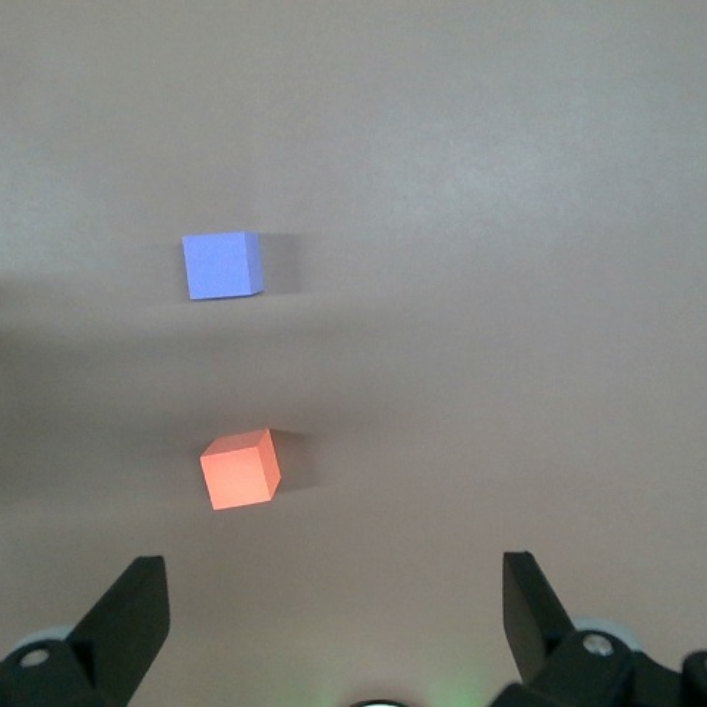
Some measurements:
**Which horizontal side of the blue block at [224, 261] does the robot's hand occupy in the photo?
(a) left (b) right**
b

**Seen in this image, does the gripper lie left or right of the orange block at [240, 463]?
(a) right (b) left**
a

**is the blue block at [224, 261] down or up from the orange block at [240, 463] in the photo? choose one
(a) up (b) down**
a

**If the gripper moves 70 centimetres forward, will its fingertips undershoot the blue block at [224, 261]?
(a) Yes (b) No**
b

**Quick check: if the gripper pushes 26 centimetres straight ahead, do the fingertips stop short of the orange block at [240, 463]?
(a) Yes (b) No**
a

